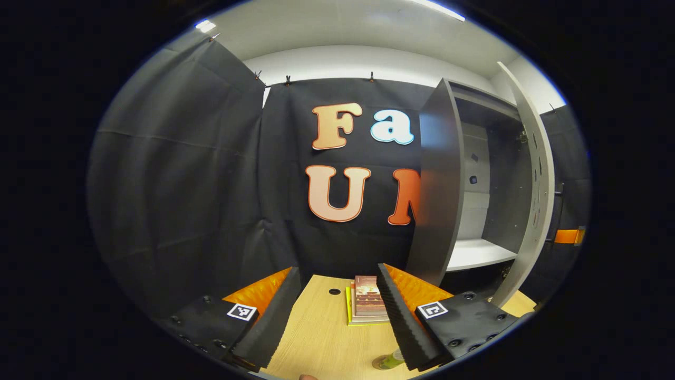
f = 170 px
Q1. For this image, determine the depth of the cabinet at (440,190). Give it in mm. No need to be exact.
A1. 443

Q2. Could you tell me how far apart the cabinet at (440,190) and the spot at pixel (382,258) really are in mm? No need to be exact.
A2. 537

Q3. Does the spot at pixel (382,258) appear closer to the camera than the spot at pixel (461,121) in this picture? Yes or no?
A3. no

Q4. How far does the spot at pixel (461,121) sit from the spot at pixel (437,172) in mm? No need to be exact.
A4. 409

